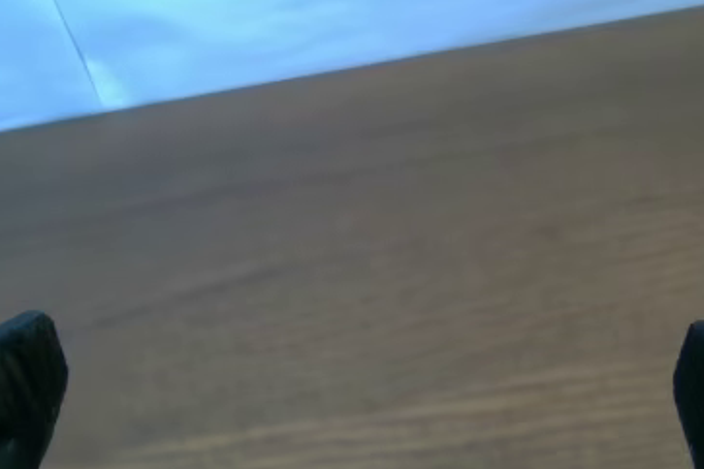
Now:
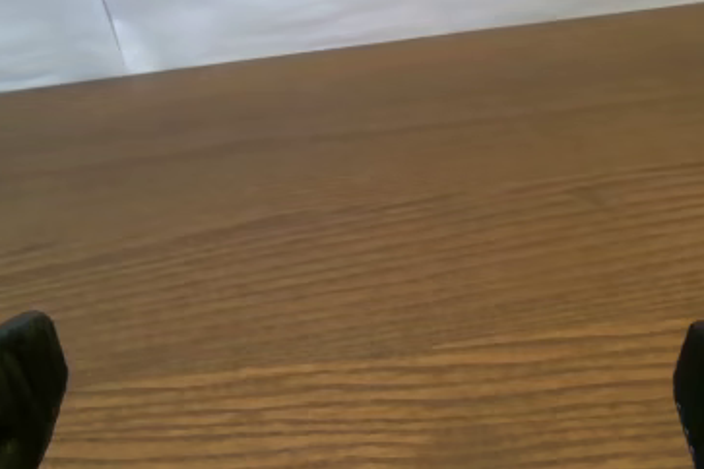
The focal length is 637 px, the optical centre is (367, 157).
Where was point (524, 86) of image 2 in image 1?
[487, 115]
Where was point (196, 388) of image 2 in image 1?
[211, 451]
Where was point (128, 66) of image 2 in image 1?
[104, 103]
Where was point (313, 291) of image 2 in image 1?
[306, 346]
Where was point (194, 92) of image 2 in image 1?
[172, 129]
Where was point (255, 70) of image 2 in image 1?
[229, 103]
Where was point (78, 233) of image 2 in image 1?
[79, 294]
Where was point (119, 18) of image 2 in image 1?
[91, 59]
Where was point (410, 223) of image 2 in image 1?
[389, 271]
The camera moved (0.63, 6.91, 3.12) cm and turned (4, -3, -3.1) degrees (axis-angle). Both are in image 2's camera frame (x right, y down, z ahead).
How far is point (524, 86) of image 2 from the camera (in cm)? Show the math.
Same point in image 1: (487, 115)
Lens distortion: small
Without the rotation = (487, 115) rotated by (-4, 3, 3.1) degrees = (523, 167)
Disparity in y = 167 - 86 = 81 px
Pixels from centre = 167 - 157 = 10 px
Depth = (focal length · move down - pixels from centre · move ahead) / disparity = (637 · 6.91 - 10 · 3.12) / 81 = (4401.67 - 31.2) / 81 = 4370.47 / 81 = 54.0 cm
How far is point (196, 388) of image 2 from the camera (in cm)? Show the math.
Same point in image 1: (211, 451)
Lens distortion: small
Without the rotation = (211, 451) rotated by (-4, 3, 3.1) degrees = (224, 494)
Disparity in y = 494 - 388 = 106 px
Pixels from centre = 494 - 157 = 337 px
Depth = (focal length · move down - pixels from centre · move ahead) / disparity = (637 · 6.91 - 337 · 3.12) / 106 = (4401.67 - 1051.44) / 106 = 3350.23 / 106 = 31.6 cm
